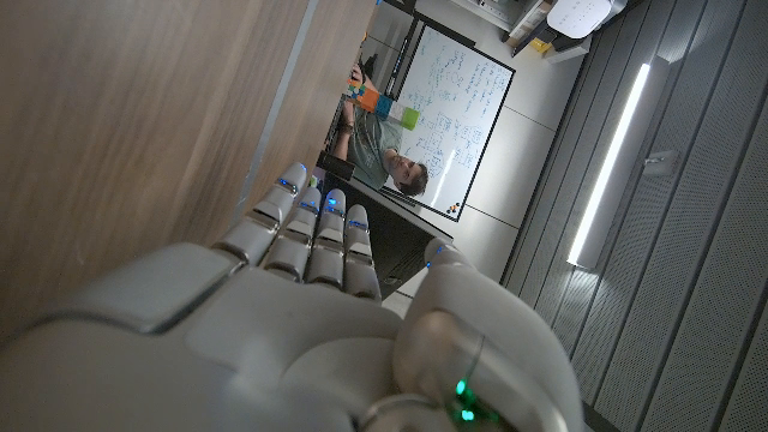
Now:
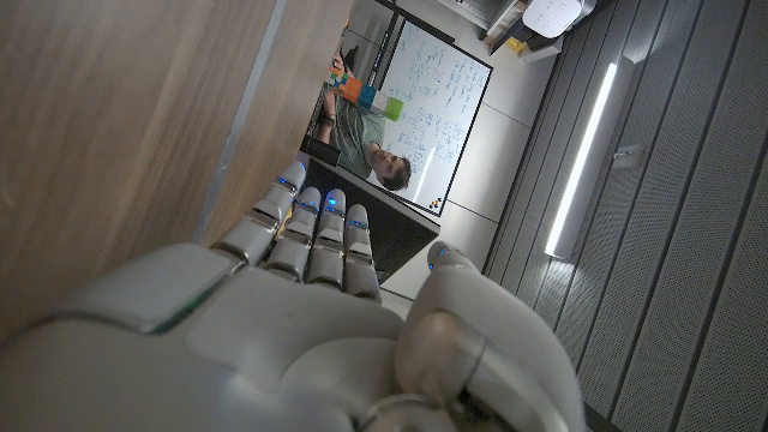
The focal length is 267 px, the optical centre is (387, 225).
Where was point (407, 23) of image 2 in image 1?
[427, 28]
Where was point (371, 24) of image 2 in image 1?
[391, 30]
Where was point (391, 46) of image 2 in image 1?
[411, 51]
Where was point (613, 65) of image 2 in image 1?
[646, 65]
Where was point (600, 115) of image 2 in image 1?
[630, 119]
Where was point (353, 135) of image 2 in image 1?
[371, 141]
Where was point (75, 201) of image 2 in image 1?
[119, 248]
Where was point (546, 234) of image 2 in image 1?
[569, 242]
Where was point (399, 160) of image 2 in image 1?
[416, 166]
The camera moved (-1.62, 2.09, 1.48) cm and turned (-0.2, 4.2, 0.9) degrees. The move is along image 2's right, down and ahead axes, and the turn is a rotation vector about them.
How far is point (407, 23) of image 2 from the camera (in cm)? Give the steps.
Same point in image 1: (427, 28)
Lens distortion: small, but non-square pixels can throw off triangulation
Depth ≈ 203.2 cm
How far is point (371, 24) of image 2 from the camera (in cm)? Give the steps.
Same point in image 1: (391, 30)
Lens distortion: small, but non-square pixels can throw off triangulation
Depth ≈ 210.0 cm
